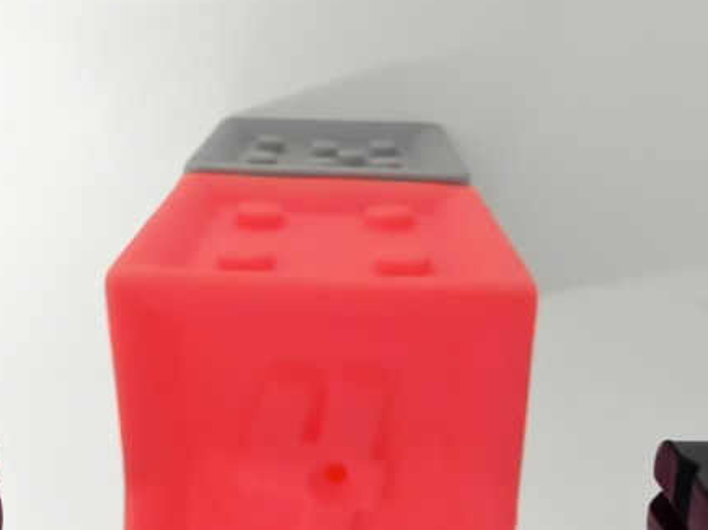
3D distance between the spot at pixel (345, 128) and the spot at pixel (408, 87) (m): 0.019
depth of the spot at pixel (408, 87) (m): 0.200
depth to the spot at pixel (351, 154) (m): 0.167
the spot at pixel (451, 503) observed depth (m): 0.114
